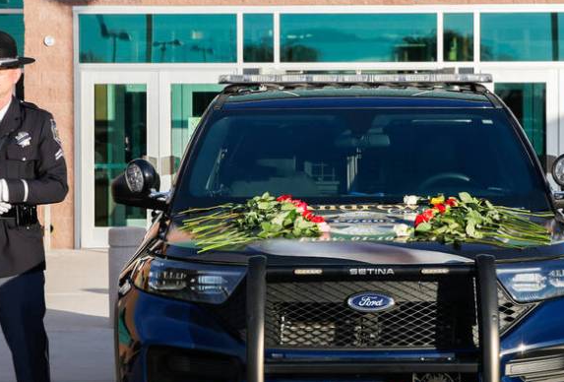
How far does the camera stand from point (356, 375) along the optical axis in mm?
4630

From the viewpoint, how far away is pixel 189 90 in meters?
18.2

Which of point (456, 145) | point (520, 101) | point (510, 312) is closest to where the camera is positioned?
point (510, 312)

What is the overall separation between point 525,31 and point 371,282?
13710mm

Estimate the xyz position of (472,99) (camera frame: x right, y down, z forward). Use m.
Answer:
(0.97, -0.46, 6.30)

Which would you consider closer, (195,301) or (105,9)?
(195,301)

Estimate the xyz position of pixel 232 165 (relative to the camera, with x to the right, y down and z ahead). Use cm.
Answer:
(-24, -12, 607)

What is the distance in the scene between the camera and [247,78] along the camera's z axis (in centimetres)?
669

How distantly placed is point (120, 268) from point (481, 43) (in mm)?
9475

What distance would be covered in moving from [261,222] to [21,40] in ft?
48.2

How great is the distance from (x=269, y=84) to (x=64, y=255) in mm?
10992

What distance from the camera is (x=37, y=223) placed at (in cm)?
653

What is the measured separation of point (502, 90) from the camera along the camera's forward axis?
1797cm

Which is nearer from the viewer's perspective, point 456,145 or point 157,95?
point 456,145

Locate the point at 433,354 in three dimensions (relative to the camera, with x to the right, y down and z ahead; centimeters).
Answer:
(56, 60, 464)

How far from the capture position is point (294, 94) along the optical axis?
6.46 meters

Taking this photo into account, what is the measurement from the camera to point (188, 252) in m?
5.05

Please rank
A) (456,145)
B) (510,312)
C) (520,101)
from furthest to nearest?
1. (520,101)
2. (456,145)
3. (510,312)

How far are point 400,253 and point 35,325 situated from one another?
2322mm

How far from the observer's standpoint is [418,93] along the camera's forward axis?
21.2ft

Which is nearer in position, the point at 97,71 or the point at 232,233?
the point at 232,233

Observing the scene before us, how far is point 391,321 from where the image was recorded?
4.74 meters

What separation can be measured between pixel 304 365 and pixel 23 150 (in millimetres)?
2351
